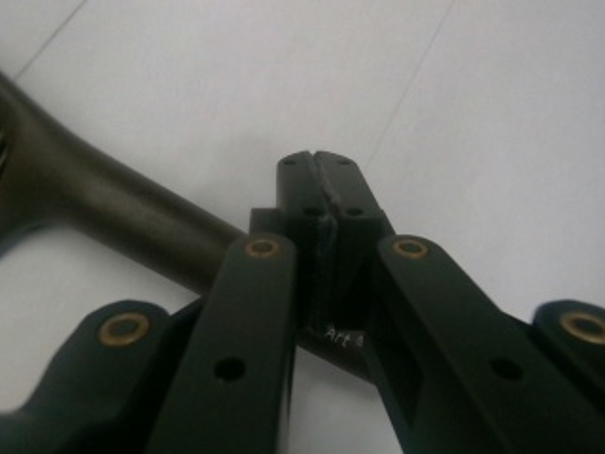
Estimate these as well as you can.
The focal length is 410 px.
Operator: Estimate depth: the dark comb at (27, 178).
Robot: 8.9 centimeters
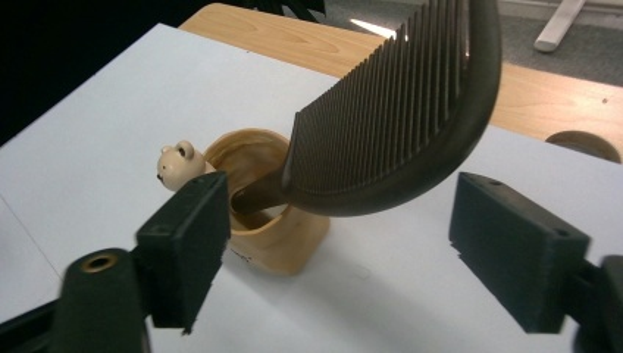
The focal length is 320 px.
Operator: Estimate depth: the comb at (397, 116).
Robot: 8.2 centimeters
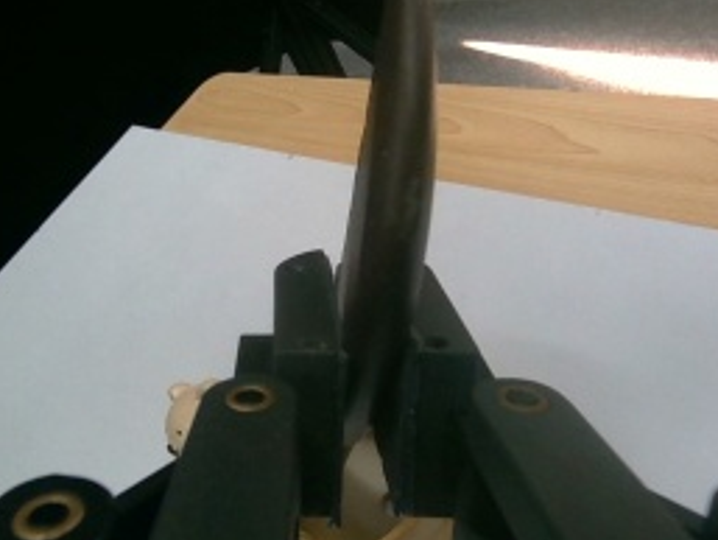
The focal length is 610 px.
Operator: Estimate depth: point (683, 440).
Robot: 21.8 centimeters
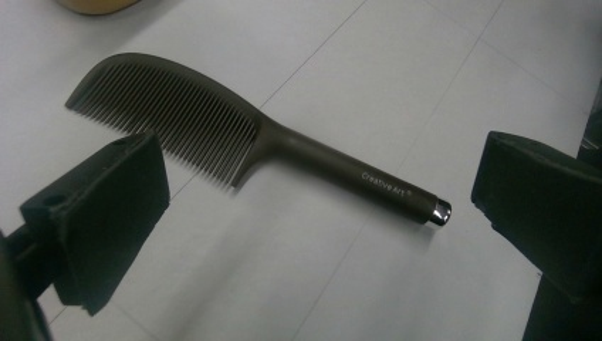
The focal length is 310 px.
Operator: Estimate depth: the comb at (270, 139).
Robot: 17.1 centimeters
